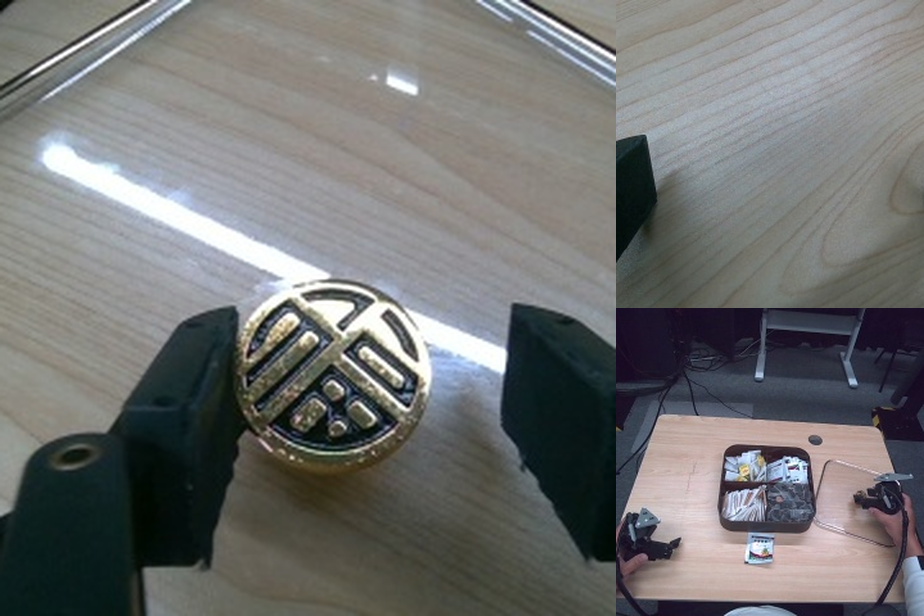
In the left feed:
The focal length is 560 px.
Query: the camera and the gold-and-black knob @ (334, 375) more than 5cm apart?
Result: Yes
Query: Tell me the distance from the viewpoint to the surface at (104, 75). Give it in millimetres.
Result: 164mm
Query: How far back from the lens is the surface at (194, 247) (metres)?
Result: 0.138m
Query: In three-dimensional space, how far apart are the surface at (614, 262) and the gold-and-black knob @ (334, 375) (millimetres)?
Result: 88mm
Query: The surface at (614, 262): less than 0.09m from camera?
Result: No
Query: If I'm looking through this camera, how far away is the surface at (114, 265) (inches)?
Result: 5.4in
